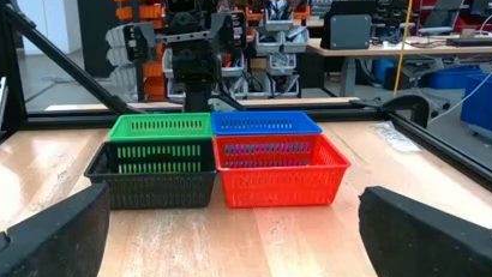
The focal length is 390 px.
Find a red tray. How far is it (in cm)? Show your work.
Position in the image: (281, 170)
Endpoints: (219, 172), (347, 168)
Apparent span = sqrt((347 - 219)**2 + (172 - 168)**2) = 128 px
True span ~ 14.1 cm
Depth = focal length * true span / apparent span = 390 * 14.1 / 128 = 43.0 cm
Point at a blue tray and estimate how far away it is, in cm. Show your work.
Position in the image: (241, 122)
Endpoints: (213, 123), (316, 123)
Apparent span = 316 - 213 = 103 px
True span ~ 15.5 cm
Depth = focal length * true span / apparent span = 390 * 15.5 / 103 = 58.7 cm
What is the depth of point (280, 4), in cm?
217.0
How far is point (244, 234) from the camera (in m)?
0.41
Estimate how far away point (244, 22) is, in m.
0.58
